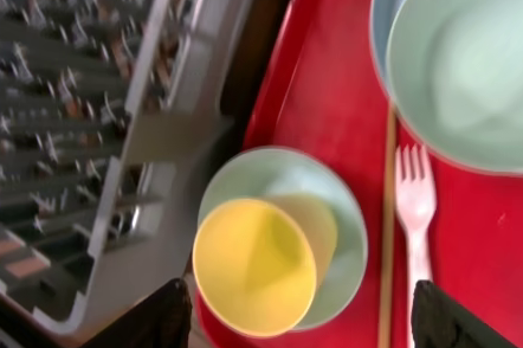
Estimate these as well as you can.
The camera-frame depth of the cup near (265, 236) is 24 centimetres.
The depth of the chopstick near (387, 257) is 26 centimetres.
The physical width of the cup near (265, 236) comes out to 8 centimetres.
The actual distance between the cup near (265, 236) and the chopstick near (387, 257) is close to 9 centimetres.
